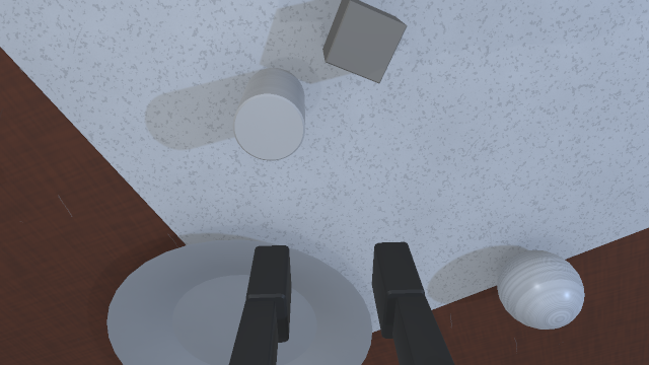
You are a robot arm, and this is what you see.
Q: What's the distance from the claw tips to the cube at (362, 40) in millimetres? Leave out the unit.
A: 132
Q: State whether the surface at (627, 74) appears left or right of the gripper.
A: right
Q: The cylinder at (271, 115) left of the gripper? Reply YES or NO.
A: YES.
